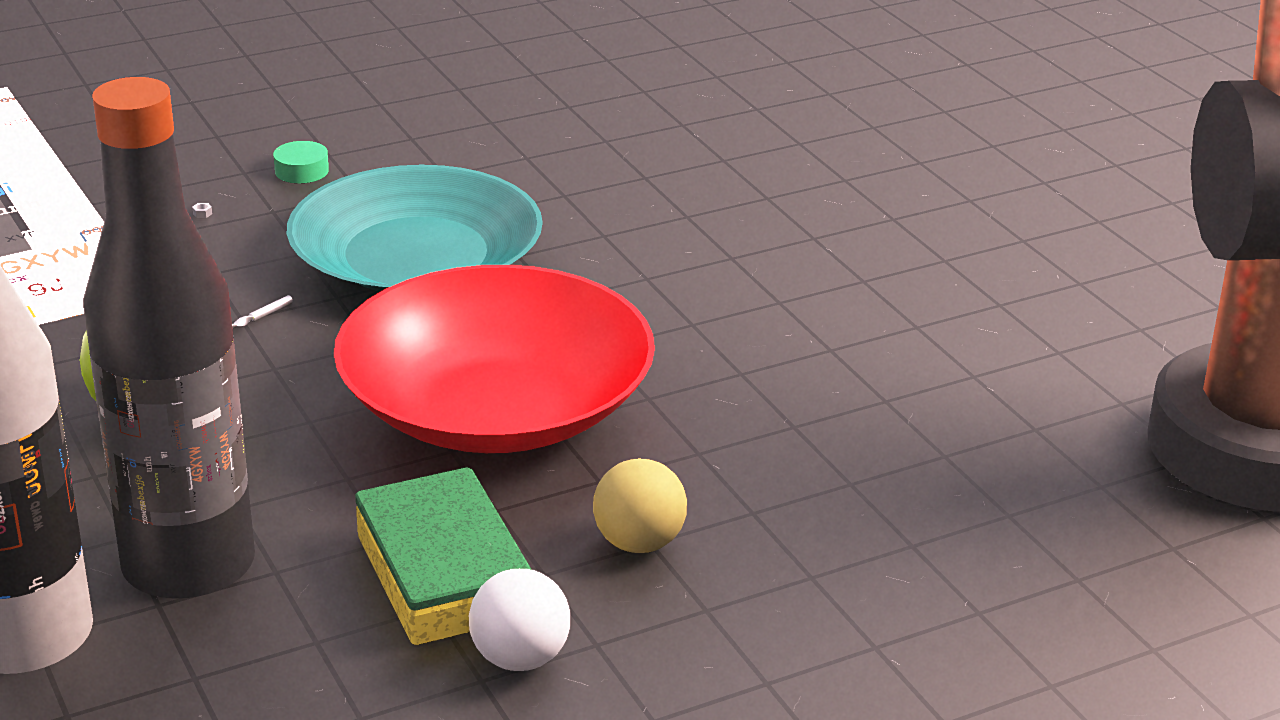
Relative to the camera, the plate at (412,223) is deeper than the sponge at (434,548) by 29.2 centimeters.
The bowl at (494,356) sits 111.1 centimeters from the camera.
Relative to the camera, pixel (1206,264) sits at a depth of 121.3 centimeters.
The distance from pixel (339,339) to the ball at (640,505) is 19.9 centimeters.
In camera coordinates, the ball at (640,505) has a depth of 95.3 centimeters.
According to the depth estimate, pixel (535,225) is 119.5 centimeters from the camera.
